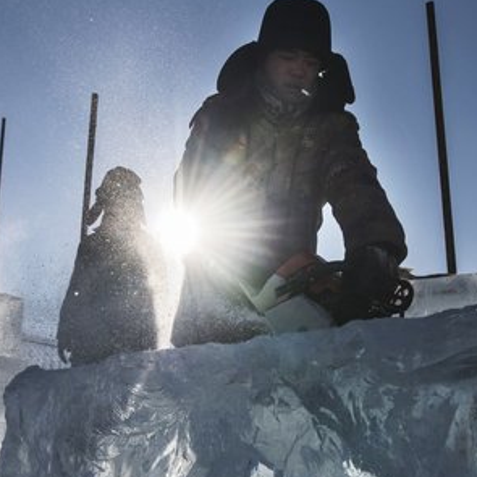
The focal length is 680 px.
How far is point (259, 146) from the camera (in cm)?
183.2
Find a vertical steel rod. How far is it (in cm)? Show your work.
Location: (442, 146)
Edges: (429, 0), (451, 272)
Size in the image = sqrt((451 - 429)^2 + (272 - 0)^2) = 273 px
True size: about 151.0 cm
Depth = focal length * true size / size in the image = 680 * 151.0 / 273 = 376.1 cm
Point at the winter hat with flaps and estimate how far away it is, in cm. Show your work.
Location: (293, 34)
Edges: (240, 47), (343, 57)
Size in the image = sqrt((343 - 240)^2 + (57 - 47)^2) = 103 px
True size: about 27.9 cm
Depth = focal length * true size / size in the image = 680 * 27.9 / 103 = 184.2 cm
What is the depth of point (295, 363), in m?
1.16
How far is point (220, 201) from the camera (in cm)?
182.4
